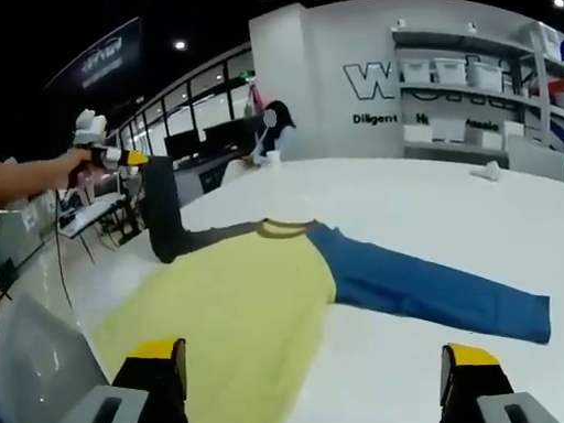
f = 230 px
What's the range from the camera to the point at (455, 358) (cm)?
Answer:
6.4 cm.
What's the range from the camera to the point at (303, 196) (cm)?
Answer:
66.9 cm.
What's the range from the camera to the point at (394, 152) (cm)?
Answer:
241.6 cm.
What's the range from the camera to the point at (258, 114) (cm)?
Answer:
267.0 cm.
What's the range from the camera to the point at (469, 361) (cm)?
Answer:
5.8 cm.
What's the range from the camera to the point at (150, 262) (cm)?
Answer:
47.2 cm.
